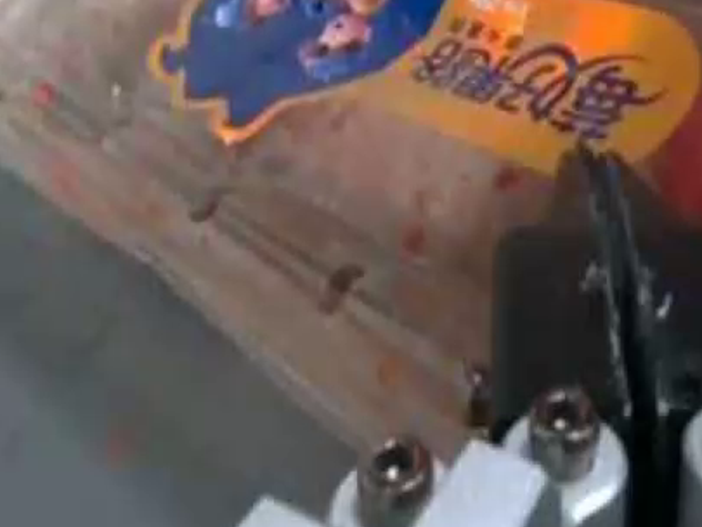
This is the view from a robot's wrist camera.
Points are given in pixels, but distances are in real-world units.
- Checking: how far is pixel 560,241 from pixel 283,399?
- 3.0 in
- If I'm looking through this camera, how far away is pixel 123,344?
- 7.8 in
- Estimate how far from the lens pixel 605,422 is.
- 3.8 in
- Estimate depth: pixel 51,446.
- 7.4 in
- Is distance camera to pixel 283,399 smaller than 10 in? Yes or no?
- yes
